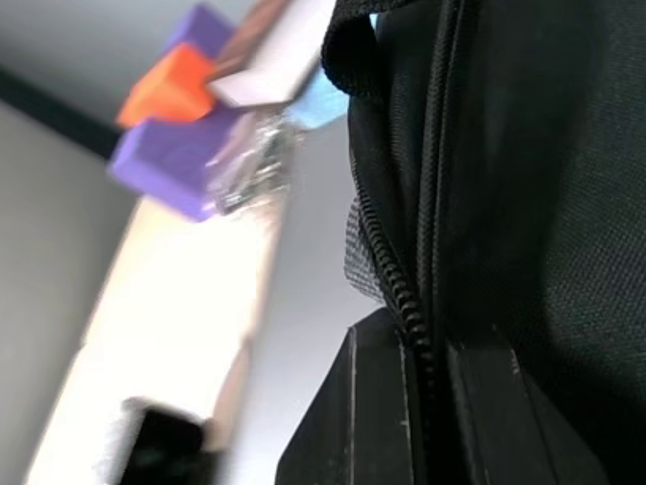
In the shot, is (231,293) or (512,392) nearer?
(512,392)

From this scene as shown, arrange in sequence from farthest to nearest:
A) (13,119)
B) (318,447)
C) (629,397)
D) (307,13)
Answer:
(13,119), (307,13), (629,397), (318,447)

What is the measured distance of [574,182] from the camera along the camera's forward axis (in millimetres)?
109

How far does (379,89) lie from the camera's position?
11.3 cm

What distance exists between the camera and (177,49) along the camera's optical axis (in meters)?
0.547

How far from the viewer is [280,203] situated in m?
0.459

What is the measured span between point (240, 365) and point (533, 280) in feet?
0.987

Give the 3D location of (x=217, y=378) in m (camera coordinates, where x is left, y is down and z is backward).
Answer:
(0.068, 0.088, -0.402)

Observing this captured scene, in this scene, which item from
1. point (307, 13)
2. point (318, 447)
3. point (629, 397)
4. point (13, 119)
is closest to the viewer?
point (318, 447)

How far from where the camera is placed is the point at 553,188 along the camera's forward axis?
11.2cm

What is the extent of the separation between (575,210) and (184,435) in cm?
19.8

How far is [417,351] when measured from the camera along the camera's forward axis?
0.077 metres

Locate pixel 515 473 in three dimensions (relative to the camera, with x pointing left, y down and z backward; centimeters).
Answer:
(-2.0, 2.3, -6.1)

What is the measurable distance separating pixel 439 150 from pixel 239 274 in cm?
37.3

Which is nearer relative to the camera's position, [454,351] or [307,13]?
[454,351]

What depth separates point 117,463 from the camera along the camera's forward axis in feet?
0.761

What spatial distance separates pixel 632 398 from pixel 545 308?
20 millimetres

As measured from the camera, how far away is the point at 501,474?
0.199ft

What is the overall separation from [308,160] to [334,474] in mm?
403

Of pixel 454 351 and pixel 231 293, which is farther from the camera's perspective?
pixel 231 293

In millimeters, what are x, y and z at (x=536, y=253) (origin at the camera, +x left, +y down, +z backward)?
(-37, 2, -106)

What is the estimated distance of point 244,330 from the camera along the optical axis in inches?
15.93

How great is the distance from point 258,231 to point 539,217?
0.368 metres
